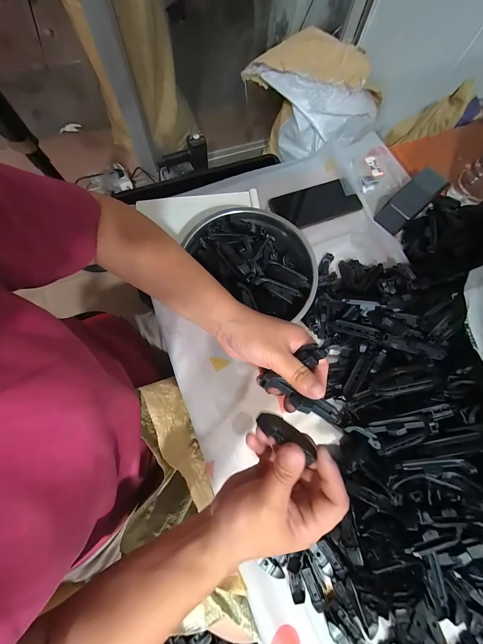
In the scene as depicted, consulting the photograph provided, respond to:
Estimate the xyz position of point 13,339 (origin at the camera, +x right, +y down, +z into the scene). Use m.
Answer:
(-0.159, 0.012, 0.171)

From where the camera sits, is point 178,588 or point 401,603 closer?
point 178,588

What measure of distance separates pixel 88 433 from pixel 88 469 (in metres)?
0.032

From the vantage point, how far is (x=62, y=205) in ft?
0.711

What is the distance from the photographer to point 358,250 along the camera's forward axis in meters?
0.444

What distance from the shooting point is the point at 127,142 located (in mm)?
1135

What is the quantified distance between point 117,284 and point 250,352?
3.161 ft

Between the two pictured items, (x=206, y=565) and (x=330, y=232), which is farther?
(x=330, y=232)

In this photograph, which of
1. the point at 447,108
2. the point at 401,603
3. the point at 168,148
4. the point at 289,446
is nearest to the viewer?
the point at 289,446

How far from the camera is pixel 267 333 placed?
22.3cm

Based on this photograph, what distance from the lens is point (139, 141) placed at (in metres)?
1.115

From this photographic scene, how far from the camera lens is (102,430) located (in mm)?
228

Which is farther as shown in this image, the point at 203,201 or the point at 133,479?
the point at 203,201

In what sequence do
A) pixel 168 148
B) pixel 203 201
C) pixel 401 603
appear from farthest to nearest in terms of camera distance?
pixel 168 148 > pixel 203 201 > pixel 401 603

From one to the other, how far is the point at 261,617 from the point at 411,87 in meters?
1.310

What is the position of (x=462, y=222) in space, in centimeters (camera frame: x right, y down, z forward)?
(41.5, -18.7, 46.2)

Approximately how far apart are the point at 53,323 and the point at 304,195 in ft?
1.463

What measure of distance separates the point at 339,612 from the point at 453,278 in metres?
0.440

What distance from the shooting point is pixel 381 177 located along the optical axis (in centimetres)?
48.3

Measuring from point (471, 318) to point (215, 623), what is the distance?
1.790 feet

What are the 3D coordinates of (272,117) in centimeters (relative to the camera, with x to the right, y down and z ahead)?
(14.1, -94.1, 112.8)

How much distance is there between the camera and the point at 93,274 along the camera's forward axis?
3.294ft

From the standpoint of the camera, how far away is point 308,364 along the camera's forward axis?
224 millimetres
